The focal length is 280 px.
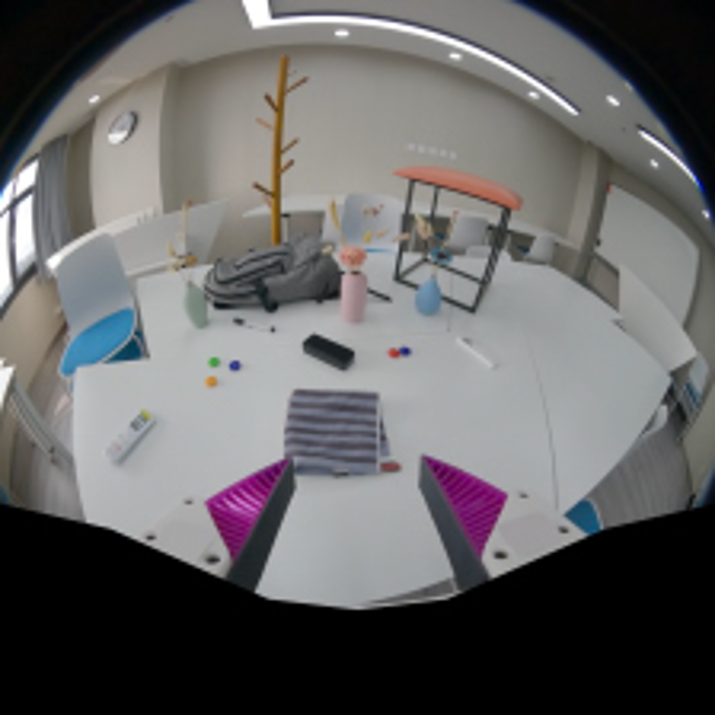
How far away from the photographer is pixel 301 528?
0.391 metres

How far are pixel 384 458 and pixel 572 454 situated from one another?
1.623ft

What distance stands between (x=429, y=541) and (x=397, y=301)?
2.516 ft

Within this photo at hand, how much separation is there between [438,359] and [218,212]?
1.494m

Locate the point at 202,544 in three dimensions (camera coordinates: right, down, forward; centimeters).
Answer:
(-5.2, 6.3, 6.6)

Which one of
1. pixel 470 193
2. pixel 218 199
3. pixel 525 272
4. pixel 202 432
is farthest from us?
pixel 218 199

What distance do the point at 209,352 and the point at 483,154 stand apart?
3319 mm

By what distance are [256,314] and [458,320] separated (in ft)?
2.182

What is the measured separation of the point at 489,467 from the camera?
49.8cm

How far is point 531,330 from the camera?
0.923 m

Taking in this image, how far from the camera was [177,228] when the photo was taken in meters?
1.290

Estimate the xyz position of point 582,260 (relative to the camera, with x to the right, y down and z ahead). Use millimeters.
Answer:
(3645, -1563, 3180)

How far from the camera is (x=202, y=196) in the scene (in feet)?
6.960

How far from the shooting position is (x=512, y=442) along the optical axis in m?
0.548

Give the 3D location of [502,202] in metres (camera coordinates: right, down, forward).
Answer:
(0.416, -0.442, 0.632)

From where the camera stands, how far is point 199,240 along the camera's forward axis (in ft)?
4.650

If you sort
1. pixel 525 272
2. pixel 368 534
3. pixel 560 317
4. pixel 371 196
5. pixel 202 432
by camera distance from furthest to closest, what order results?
pixel 371 196 → pixel 525 272 → pixel 560 317 → pixel 202 432 → pixel 368 534

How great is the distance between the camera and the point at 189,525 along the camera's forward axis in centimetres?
7.4

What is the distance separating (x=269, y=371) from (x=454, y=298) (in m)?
0.744

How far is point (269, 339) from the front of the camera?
29.55 inches

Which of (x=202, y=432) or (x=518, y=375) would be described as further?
(x=518, y=375)

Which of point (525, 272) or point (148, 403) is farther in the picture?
point (525, 272)
